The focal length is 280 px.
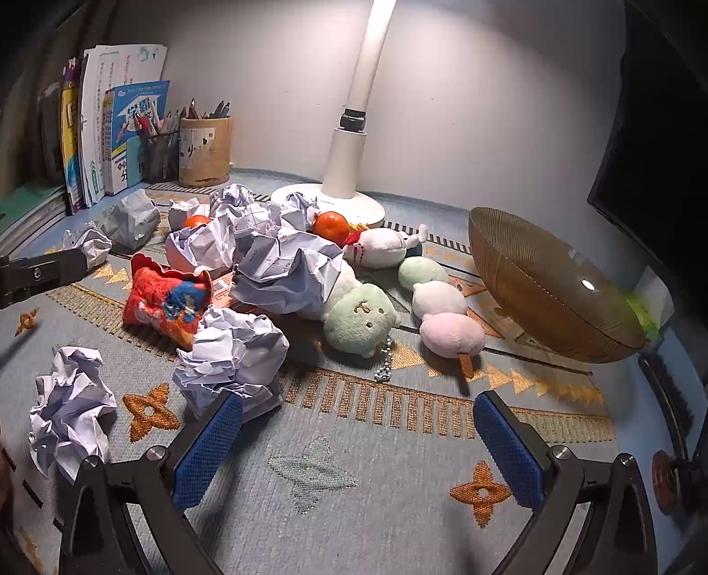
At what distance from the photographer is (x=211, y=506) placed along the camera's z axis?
8.6 cm

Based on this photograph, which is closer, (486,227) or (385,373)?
(385,373)

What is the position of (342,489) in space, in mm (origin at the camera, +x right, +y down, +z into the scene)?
(-6, 100, 110)

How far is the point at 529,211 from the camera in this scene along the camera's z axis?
0.415m

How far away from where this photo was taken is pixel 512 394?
0.594 ft

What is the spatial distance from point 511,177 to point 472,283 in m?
0.242

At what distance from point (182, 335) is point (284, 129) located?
0.402 meters

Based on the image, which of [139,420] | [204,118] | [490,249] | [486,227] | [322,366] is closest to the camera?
[139,420]

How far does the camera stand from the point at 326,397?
0.507ft

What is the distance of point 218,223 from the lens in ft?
0.662

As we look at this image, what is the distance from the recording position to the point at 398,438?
0.460ft

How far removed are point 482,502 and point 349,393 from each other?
0.108 meters

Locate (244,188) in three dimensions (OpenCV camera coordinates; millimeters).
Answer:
(-112, -104, 257)

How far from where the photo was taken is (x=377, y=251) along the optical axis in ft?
0.785

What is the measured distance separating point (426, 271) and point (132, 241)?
11.82 inches

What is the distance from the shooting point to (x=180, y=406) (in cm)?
12.5

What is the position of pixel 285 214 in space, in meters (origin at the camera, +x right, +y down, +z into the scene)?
(-0.066, -0.072, 0.257)

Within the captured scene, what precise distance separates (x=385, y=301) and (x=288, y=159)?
1.219ft

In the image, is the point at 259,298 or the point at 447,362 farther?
the point at 447,362

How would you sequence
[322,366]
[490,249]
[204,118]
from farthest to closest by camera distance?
[204,118] → [490,249] → [322,366]

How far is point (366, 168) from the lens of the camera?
43.4 centimetres

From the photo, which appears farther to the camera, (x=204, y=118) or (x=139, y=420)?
(x=204, y=118)

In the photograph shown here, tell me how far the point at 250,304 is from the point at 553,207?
0.520 meters
